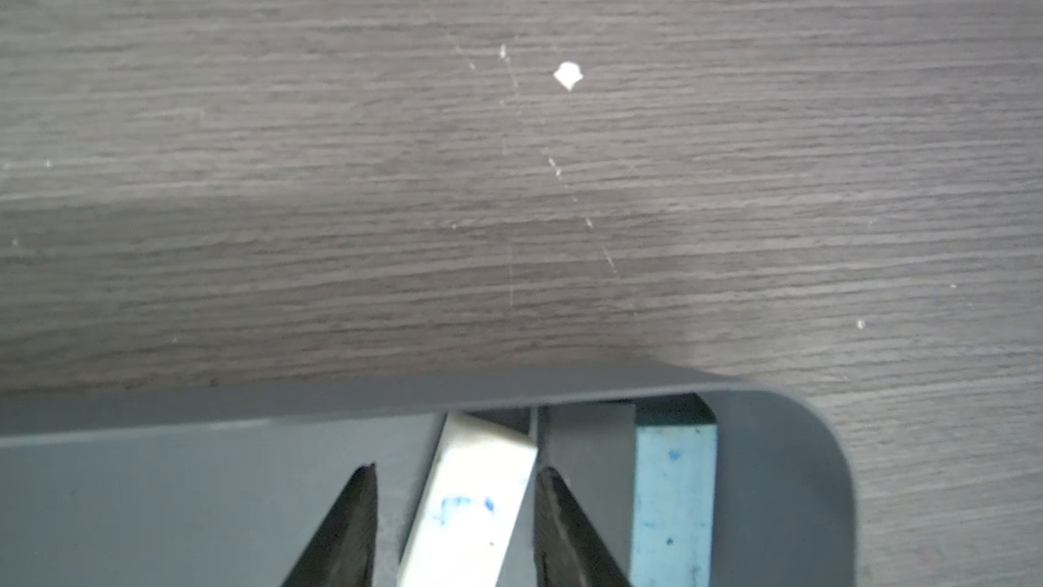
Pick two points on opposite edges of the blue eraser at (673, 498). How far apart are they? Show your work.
Real span ≈ 2.3 cm
Opposite edges: (633, 497), (714, 501)
Span in the image = sqrt((714 - 633)^2 + (501 - 497)^2) = 81 px
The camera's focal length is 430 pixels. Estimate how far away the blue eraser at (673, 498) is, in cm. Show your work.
Distance from the camera = focal length * real span / span in the image = 430 * 2.3 / 81 = 12.2 cm
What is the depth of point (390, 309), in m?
0.12
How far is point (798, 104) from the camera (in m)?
0.13
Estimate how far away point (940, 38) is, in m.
0.13
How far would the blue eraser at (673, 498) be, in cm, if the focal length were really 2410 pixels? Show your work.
Distance from the camera = focal length * real span / span in the image = 2410 * 2.3 / 81 = 68.4 cm
